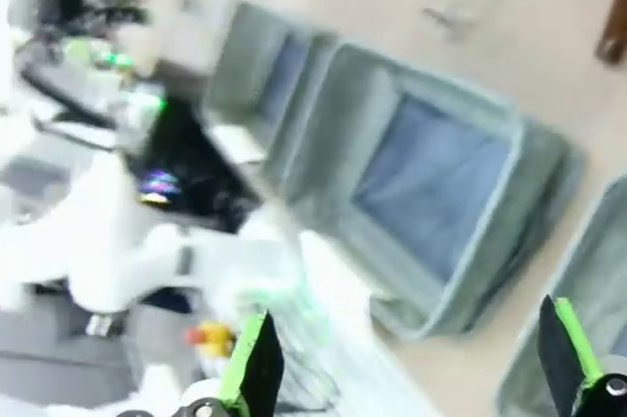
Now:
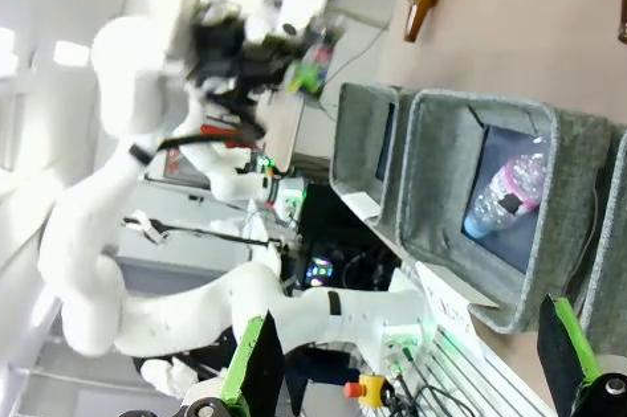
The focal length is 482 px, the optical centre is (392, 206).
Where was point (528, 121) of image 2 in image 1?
[465, 107]
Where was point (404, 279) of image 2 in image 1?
[267, 229]
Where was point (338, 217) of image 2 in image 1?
[191, 135]
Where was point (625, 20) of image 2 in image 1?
[607, 36]
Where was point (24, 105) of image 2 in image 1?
out of view
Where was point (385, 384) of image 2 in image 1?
[228, 335]
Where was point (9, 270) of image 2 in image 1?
out of view
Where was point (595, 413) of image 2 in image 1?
on the gripper
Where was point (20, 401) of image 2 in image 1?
out of view
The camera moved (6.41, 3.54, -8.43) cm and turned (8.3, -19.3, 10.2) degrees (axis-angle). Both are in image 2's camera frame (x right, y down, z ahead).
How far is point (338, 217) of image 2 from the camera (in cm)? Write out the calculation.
In image 1: (191, 135)
Lens distortion: too large to triangulate
Depth by eye ≈ 231.0 cm
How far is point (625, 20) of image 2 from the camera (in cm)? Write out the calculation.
In image 1: (607, 36)
Lens distortion: too large to triangulate
Depth by eye ≈ 41.6 cm
